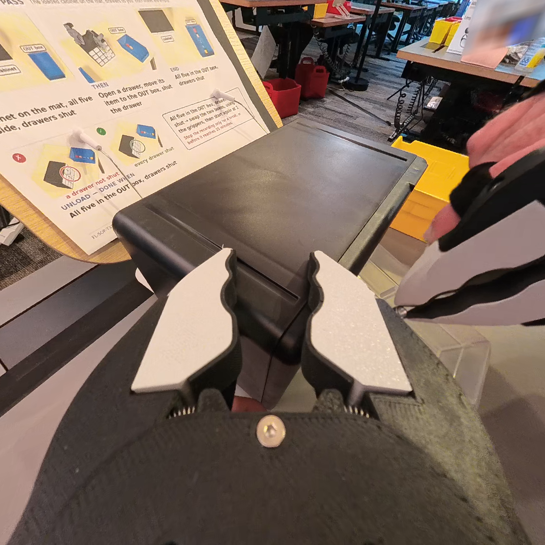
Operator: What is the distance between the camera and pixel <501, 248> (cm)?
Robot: ~11.2 cm
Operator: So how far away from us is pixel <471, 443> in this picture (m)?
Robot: ~0.051 m
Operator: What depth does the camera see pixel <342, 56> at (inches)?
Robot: ~144.8 in
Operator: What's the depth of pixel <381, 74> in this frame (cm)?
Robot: ~409.9 cm
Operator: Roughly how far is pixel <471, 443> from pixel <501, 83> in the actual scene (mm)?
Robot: ~1955 mm
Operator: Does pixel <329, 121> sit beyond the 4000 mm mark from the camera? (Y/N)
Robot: N
